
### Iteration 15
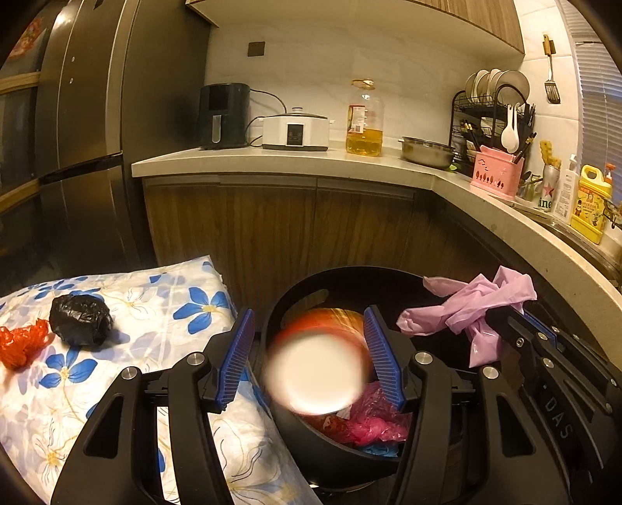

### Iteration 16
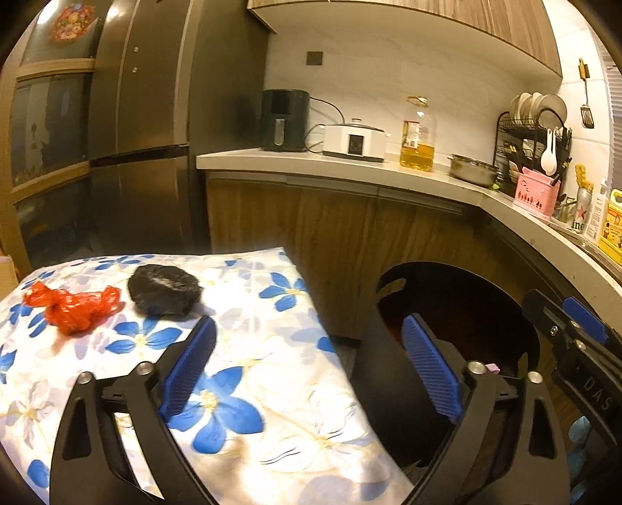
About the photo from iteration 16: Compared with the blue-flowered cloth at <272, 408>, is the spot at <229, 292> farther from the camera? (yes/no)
Yes
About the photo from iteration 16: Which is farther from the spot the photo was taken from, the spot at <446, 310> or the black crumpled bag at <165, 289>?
The spot at <446, 310>
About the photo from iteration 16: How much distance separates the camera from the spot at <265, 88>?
1.078 metres
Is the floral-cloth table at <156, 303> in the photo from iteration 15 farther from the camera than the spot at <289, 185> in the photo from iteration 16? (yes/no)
No
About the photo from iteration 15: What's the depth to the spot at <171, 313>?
0.294 metres
